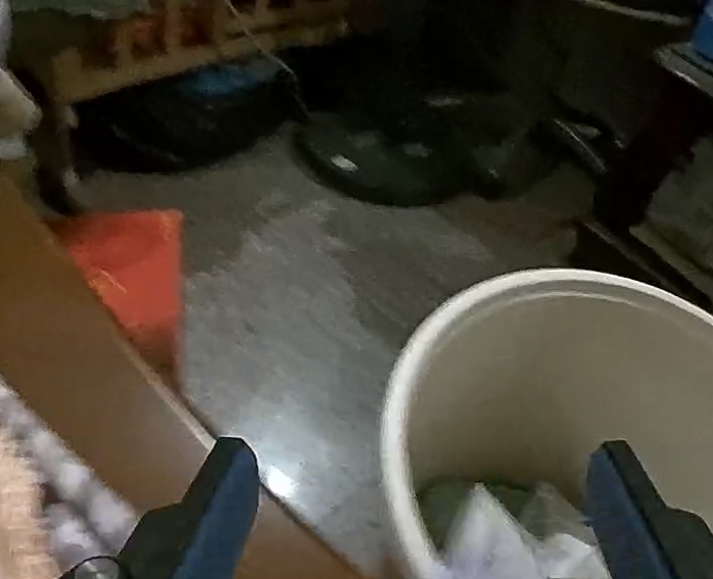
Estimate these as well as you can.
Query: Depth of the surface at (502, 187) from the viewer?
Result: Approximately 121.2 cm.
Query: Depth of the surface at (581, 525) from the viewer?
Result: Approximately 41.8 cm.
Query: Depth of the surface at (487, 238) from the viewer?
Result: Approximately 112.4 cm.
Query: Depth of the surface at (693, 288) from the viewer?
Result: Approximately 92.3 cm.
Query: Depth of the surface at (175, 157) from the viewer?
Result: Approximately 109.0 cm.
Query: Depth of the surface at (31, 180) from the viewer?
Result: Approximately 99.6 cm.
